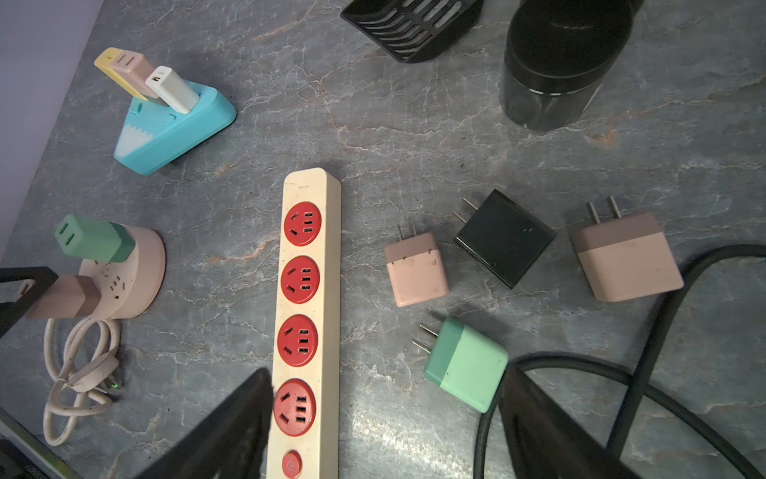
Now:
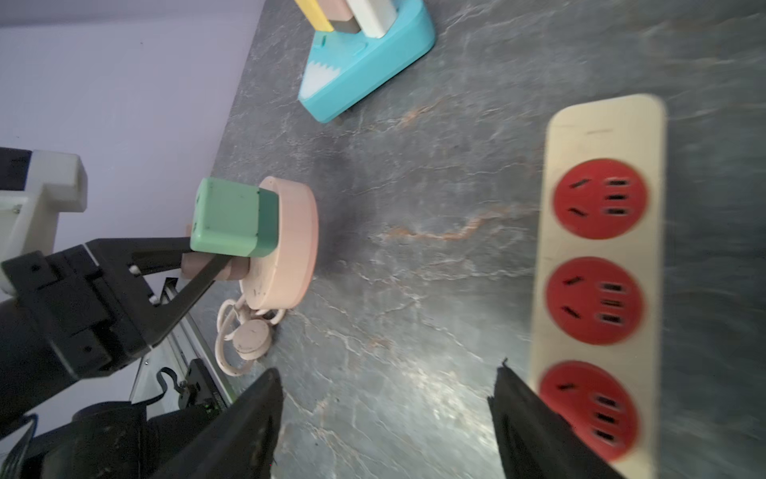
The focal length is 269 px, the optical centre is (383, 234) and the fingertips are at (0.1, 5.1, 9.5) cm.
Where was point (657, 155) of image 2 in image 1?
[324, 199]
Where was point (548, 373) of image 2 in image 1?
[282, 326]
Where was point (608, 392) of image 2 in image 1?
[305, 326]
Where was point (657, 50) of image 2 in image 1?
[343, 140]
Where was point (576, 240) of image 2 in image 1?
[293, 248]
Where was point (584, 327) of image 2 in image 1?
[296, 295]
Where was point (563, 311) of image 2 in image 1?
[288, 289]
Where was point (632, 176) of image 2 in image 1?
[315, 210]
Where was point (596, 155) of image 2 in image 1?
[302, 200]
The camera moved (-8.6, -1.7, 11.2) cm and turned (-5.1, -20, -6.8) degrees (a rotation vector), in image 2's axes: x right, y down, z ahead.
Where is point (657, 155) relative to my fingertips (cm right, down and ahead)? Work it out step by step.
Match in image 1: (324, 199)
Lens distortion: small
Corrected for the turn = (324, 199) rotated by (5.1, 20, 6.8) degrees = (425, 173)
Disparity in x = 425 - 657 = -232 px
Pixels from centre = 425 - 383 = 42 px
Depth = (focal length * move right - pixels from centre * move ahead) / disparity = (269 * (-8.6) - 42 * 11.2) / (-232) = (-2313.4 - 470.4) / (-232) = -2783.8 / (-232) = 12.0 cm
Right of the camera ≈ 12.3 cm
Down from the camera ≈ -3.3 cm
From the fingertips = (right, down, depth) - fingertips = (12.3, -3.3, 12.0) - (0.1, 5.1, 9.5) = (12.2, -8.4, 2.5) cm
Between the fingers? no
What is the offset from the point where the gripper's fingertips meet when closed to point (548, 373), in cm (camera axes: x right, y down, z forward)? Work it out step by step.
Match in image 1: (282, 326)
Lens distortion: small
Corrected for the turn = (282, 326) rotated by (5.1, 20, 6.8) degrees = (374, 289)
Disparity in x = 374 - 548 = -174 px
Pixels from centre = 374 - 383 = -9 px
Depth = (focal length * move right - pixels from centre * move ahead) / disparity = (269 * (-8.6) - (-9) * 11.2) / (-174) = (-2313.4 - (-100.8)) / (-174) = -2212.6 / (-174) = 12.7 cm
Right of the camera ≈ 7.8 cm
Down from the camera ≈ 6.1 cm
From the fingertips = (right, down, depth) - fingertips = (7.8, 6.1, 12.7) - (0.1, 5.1, 9.5) = (7.7, 1.0, 3.2) cm
Between the fingers? no
